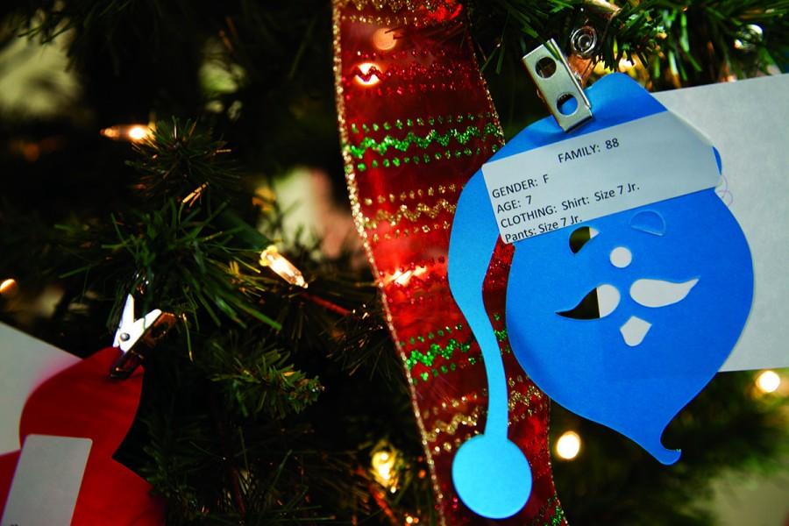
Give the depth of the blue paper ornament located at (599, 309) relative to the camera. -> 27.8 centimeters
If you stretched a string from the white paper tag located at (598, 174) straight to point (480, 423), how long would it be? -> 8.3 centimeters
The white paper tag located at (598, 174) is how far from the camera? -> 27.0 centimeters
